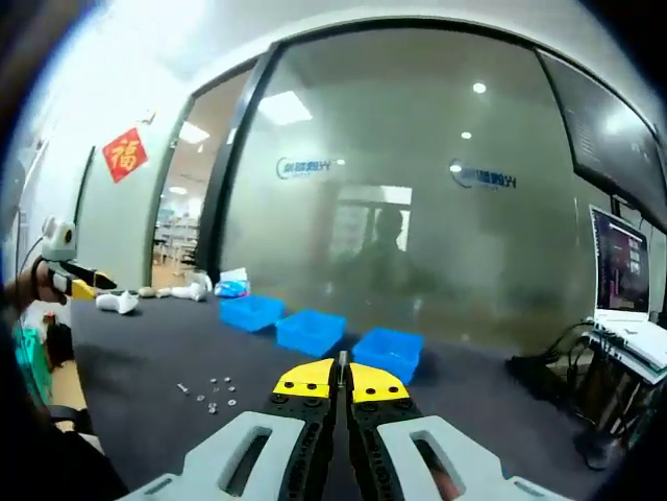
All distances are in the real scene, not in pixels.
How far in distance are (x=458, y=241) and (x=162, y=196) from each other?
200.4 cm

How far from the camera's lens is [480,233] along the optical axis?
57.4 centimetres

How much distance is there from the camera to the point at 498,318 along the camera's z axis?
1.775 feet

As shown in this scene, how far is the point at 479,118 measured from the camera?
56.0cm

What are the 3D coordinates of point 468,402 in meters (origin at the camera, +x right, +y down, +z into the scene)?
(0.208, 0.240, 0.268)

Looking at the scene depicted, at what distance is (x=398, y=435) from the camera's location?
5.1cm

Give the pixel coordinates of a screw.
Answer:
(342, 359)

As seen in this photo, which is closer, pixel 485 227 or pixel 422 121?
pixel 485 227

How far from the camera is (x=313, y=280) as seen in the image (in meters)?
0.76

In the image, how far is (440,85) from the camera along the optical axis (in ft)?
1.99

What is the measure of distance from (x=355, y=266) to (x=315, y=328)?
239mm

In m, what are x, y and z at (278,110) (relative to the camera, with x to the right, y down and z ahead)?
(-0.315, -0.715, 0.859)

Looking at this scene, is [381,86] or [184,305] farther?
[381,86]

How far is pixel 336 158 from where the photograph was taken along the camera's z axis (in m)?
0.74

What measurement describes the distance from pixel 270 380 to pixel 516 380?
494 mm

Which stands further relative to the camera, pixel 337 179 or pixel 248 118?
pixel 248 118

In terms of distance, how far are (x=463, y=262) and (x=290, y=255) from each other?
1.928ft

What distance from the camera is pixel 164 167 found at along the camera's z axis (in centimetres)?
123.1
